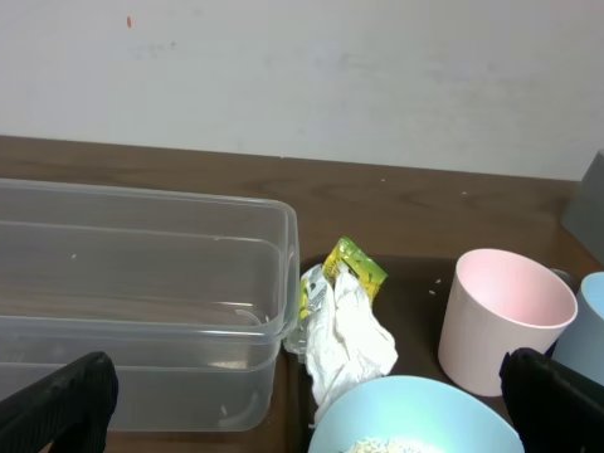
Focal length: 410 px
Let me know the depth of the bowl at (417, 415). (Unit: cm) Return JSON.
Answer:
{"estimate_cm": 23.6}
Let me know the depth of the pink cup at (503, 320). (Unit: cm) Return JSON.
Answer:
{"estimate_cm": 23.5}
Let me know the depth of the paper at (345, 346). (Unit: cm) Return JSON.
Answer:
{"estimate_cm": 27.2}
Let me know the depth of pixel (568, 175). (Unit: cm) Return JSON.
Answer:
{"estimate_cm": 64.9}
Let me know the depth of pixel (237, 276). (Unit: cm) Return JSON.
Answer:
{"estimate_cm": 32.5}
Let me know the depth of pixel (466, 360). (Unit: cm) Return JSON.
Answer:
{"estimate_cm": 27.0}
